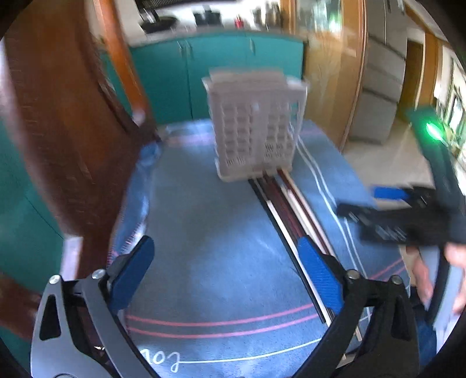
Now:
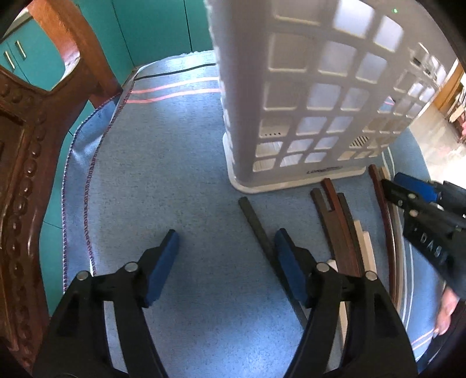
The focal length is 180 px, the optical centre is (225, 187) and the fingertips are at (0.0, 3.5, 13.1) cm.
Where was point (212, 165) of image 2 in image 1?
[210, 171]
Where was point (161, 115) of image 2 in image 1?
[186, 153]
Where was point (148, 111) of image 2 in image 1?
[180, 151]
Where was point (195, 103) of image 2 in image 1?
[203, 148]
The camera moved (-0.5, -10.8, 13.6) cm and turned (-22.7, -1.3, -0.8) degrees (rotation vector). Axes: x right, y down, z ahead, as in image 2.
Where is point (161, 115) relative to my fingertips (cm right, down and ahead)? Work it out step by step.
In image 1: (186, 153)
Lens distortion: too large to triangulate
Depth by eye ~ 17.5 cm
Right of the camera ~ -6.9 cm
Down from the camera ~ -7.7 cm
From the fingertips = (right, down, depth) - fingertips = (-6.9, -7.7, 17.5) - (0.0, 3.5, 13.1) = (-6.9, -11.2, 4.4) cm
Between the fingers? no
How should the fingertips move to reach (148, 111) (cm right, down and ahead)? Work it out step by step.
In image 1: (180, 151)
Lens distortion: too large to triangulate
Depth by eye ~ 18.0 cm
Right of the camera ~ -8.8 cm
Down from the camera ~ -8.7 cm
From the fingertips = (right, down, depth) - fingertips = (-8.8, -8.7, 18.0) - (0.0, 3.5, 13.1) = (-8.8, -12.2, 4.9) cm
Between the fingers? no
